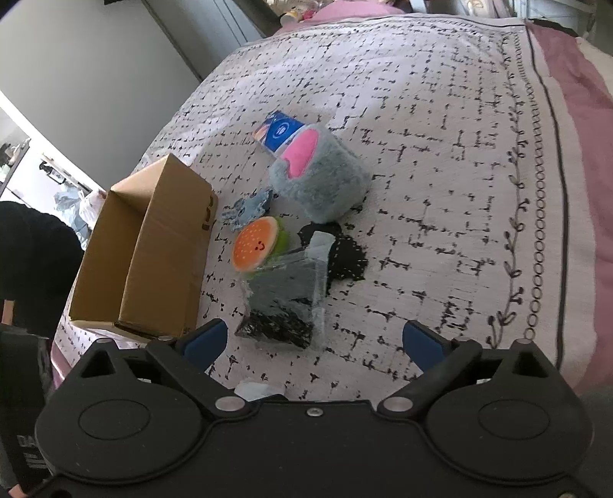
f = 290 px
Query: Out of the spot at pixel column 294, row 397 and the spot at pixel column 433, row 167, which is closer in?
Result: spot at pixel column 294, row 397
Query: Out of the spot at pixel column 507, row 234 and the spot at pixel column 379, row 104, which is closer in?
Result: spot at pixel column 507, row 234
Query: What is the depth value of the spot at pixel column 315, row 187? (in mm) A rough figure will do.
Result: 217
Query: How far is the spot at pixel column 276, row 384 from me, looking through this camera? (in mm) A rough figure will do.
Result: 215
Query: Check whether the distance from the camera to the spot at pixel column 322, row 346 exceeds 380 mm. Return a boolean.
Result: false
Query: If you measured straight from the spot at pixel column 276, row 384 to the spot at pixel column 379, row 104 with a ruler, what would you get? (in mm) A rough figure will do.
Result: 333
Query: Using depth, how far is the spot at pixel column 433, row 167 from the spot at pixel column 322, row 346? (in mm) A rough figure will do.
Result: 198
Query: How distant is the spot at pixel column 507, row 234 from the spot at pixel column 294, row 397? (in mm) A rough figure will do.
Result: 223
